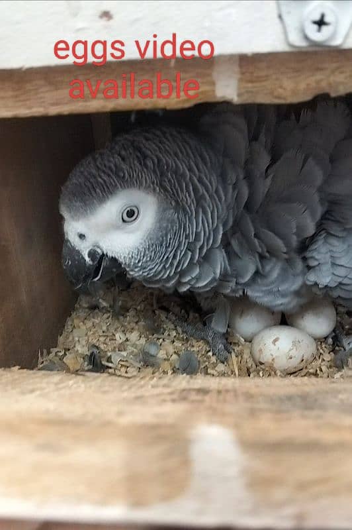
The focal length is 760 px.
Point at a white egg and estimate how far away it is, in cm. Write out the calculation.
Position in the image: (283, 348)
Edge pixels: (251, 347), (315, 350)
Span in pixels = √((315 − 251)² + (350 − 347)²) = 64 px
Actual span ≈ 3.9 cm
Depth = focal length × actual span ÷ span in pixels = 760 × 3.9 ÷ 64 = 46.3 cm
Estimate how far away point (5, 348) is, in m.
0.437
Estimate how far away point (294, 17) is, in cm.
30.4
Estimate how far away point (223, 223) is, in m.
0.412
